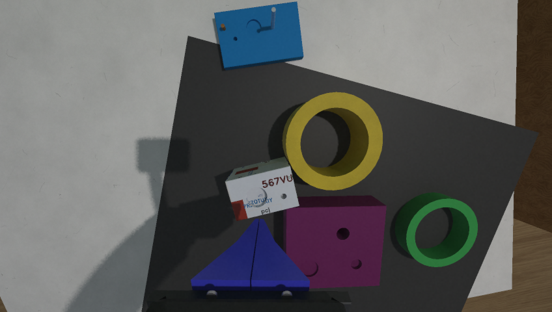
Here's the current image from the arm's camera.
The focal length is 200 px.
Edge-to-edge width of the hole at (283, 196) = 0.6 cm
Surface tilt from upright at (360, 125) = 1 degree
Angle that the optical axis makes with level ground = 81 degrees
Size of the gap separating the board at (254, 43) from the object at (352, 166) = 5.1 cm
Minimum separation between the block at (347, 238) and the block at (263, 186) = 0.9 cm
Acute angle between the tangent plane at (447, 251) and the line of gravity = 0 degrees
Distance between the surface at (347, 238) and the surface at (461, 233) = 17.5 cm
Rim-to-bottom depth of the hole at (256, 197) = 0.6 cm
